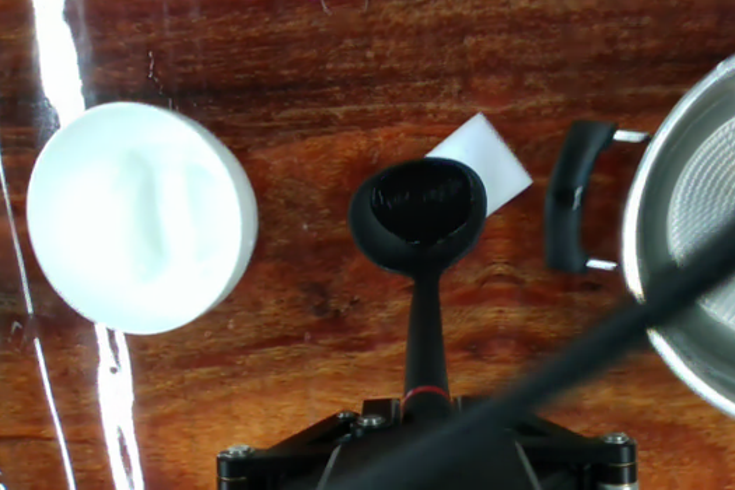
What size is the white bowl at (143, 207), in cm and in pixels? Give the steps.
Physical size ≈ 18.0 cm
Edges: (74, 122), (206, 311)
Size in the image = √((206 - 74)² + (311 - 122)²) = 231 px
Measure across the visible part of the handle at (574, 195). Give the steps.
Physical size ≈ 10.0 cm
Edges: (559, 268), (590, 120)
Size in the image = √((590 - 559)² + (268 - 120)²) = 151 px
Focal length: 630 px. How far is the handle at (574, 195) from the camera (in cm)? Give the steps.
Distance from the camera = focal length · physical size / size in the image = 630 · 10.0 / 151 = 41.7 cm
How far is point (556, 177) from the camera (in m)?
0.42
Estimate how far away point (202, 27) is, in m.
0.55
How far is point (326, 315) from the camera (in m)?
0.57
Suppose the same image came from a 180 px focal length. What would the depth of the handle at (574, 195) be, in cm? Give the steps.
Distance from the camera = focal length · physical size / size in the image = 180 · 10.0 / 151 = 11.9 cm
